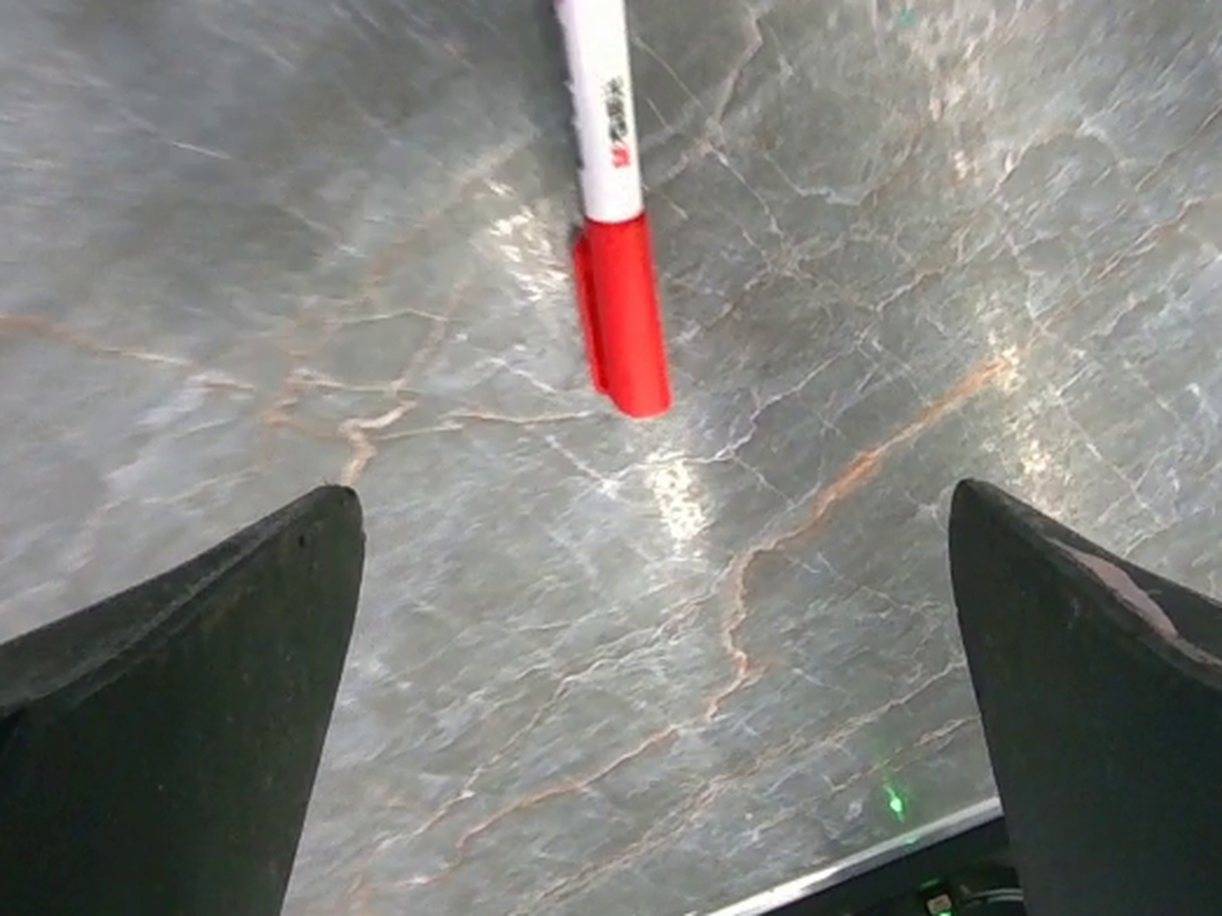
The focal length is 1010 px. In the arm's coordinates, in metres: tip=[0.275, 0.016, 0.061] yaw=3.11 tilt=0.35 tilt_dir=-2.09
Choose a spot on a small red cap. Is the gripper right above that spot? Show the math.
Small red cap: pixel (611, 246)
Spot straight below the gripper: (610, 347)
Gap right in the image ≈ 0.001 m
Gap up in the image ≈ 0.020 m
Image right, in the arm's axes = (cos(yaw), sin(yaw)) = (cos(3.11), sin(3.11)) = (-1.000, 0.032)
Image up, in the arm's axes = (-sin(yaw), cos(yaw)) = (-0.032, -1.000)
Move = gap right * image right + gap up * image up = 0.001 * (-1.000, 0.032) + 0.020 * (-0.032, -1.000) = (-0.002, -0.020) m
New position = tip + move = (0.275, 0.016) + (-0.002, -0.020) = (0.273, -0.004) m
Length of the move = sqrt((-0.002)^2 + (-0.020)^2) = 0.02010 m
Lined up (within 0.02 m)? 0.02010 >= 0.02, so no
